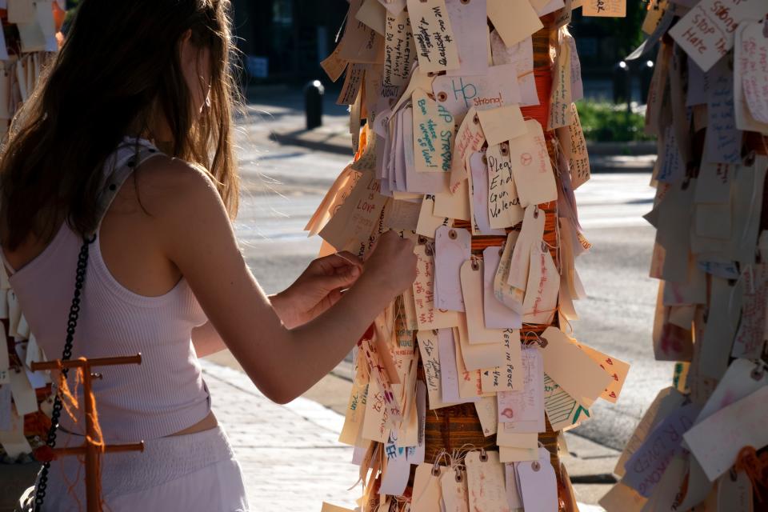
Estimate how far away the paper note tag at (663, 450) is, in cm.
302.9
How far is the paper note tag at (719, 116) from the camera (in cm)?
286.9
